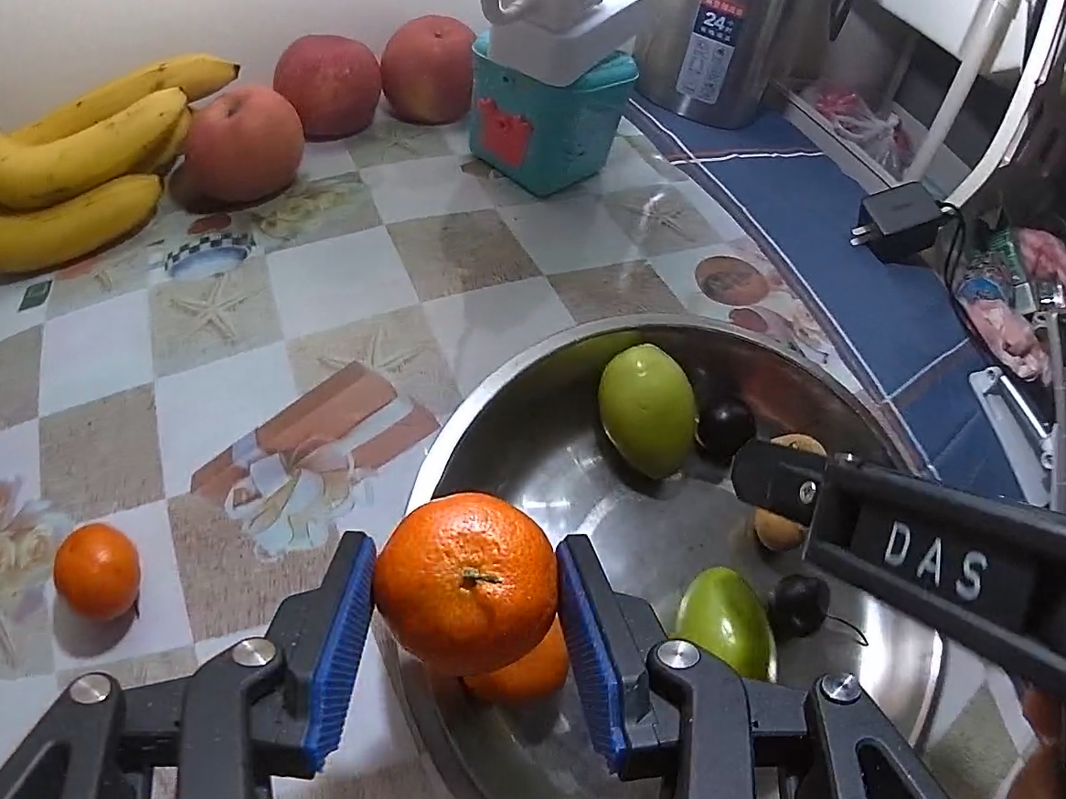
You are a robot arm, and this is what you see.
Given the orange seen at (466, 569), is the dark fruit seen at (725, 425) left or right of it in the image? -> right
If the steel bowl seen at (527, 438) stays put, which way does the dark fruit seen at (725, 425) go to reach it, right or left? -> left
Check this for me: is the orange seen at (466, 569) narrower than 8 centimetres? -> Yes
